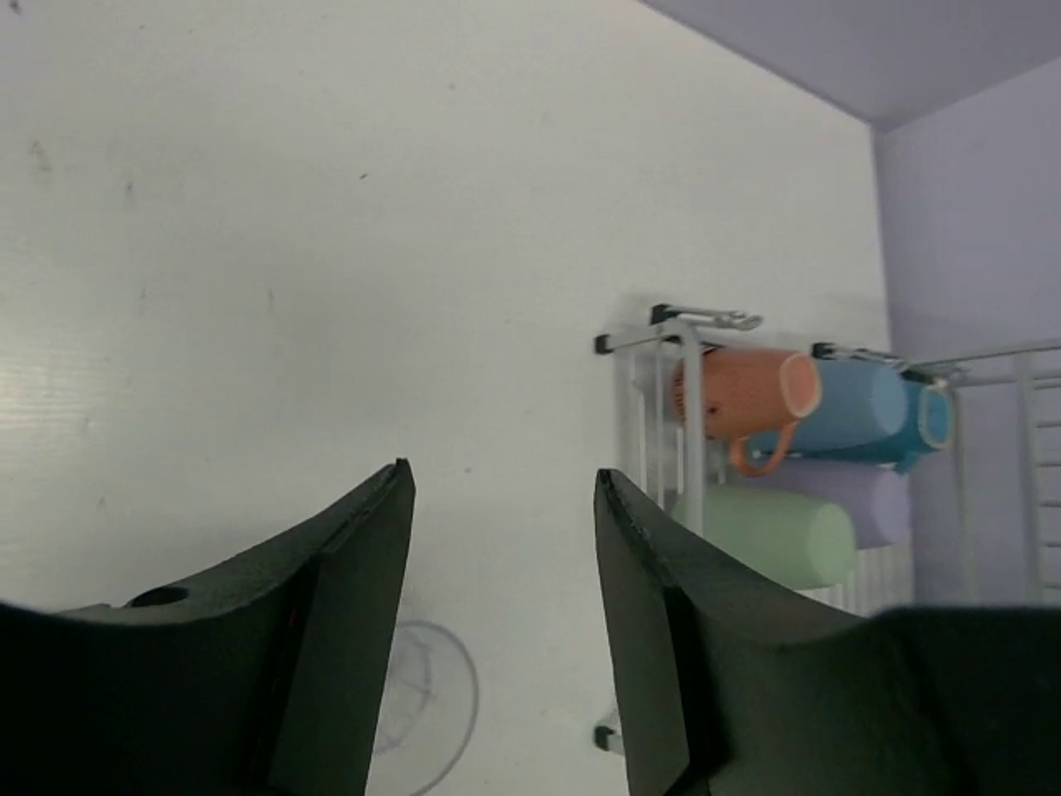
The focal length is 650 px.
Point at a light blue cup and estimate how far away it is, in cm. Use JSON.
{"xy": [864, 410], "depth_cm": 46.1}
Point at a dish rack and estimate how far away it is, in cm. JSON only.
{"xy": [668, 456], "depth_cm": 54.7}
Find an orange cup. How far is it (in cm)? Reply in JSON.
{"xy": [756, 388], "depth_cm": 43.4}
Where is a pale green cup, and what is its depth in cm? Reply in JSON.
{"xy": [793, 538], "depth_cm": 40.2}
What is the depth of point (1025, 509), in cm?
71.7
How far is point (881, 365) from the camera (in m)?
0.474
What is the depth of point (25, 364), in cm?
30.3
